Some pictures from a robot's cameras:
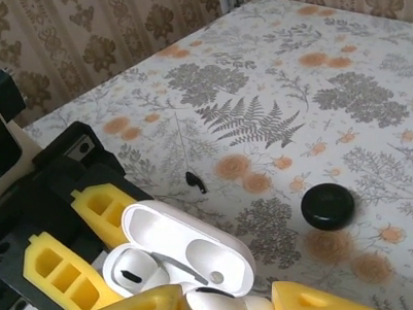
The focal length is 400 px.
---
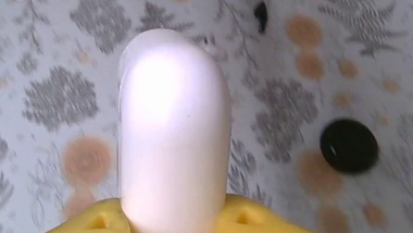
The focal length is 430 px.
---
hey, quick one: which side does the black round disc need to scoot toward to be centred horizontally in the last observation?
Left
